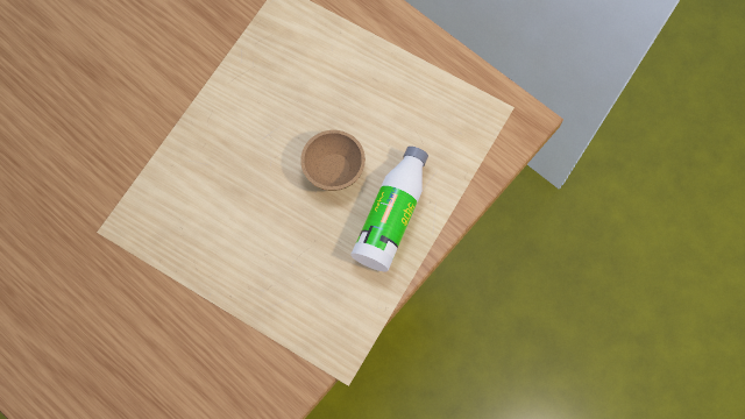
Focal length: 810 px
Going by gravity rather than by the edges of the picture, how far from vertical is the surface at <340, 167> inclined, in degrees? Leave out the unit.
90
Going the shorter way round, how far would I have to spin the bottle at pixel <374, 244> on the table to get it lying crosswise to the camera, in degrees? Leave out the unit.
67
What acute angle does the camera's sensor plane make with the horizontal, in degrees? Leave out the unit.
18
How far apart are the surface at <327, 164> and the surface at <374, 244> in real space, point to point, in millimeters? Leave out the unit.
143
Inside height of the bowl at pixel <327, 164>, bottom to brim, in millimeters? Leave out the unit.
30
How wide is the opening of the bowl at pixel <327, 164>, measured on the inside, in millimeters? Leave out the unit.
73
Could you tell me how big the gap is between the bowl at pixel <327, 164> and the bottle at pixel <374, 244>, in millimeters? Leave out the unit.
29
